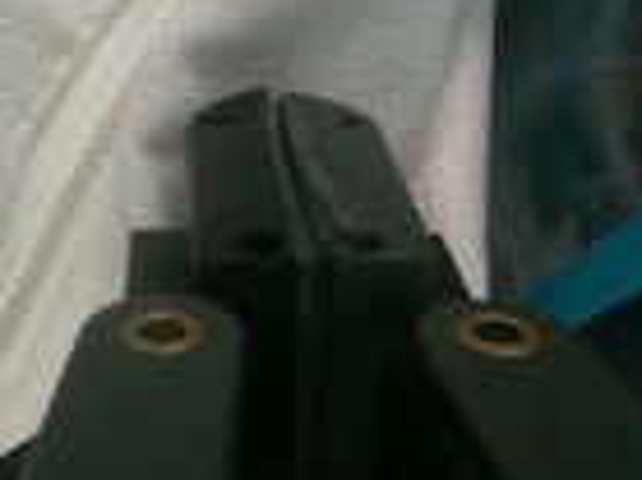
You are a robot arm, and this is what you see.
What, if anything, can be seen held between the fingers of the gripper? Nothing visible
Find the distance between the surface at (117, 2) and the surface at (371, 339). Reply in plain English. Between the surface at (117, 2) and the surface at (371, 339), the distance is 2 in.
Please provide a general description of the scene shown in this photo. A black two-fingered gripper extends into view from the bottom of the photo, with a brass-coloured ring visible on each side. Behind it lies a white, textured fabric item with a raised seam or zipper-like line on the left. On the right there is a dark bluish area with a bright blue strip.
Guess how far the point at pixel (108, 39) is from the lens. Reply in plain English. The distance from the camera to the point at pixel (108, 39) comes out to 4 in.
From the camera's point of view, is the surface at (228, 417) more than 5 in away? Write 1 for yes and 0 for no. 0
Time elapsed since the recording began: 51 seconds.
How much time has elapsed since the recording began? The elapsed time since the recording began is 51 seconds.
Order the surface at (371, 339) and the surface at (117, 2) by distance to the camera: which is closest? Reply in plain English. Looking at the surface at (371, 339) and the surface at (117, 2), the camera sits closer to the surface at (371, 339).
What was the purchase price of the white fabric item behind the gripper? The price of the white fabric item cannot be determined from the photo.
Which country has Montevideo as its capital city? Uruguay
